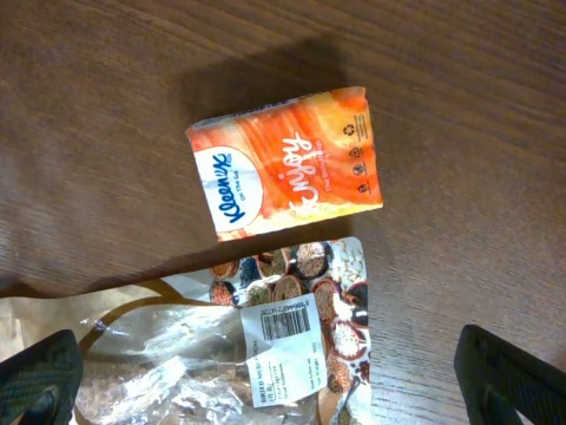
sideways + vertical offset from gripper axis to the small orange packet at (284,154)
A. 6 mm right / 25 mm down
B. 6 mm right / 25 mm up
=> B
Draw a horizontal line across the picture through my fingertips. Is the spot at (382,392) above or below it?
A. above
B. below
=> B
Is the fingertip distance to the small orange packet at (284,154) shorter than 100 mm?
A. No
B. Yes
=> B
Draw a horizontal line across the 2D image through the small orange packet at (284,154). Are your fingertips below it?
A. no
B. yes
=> B
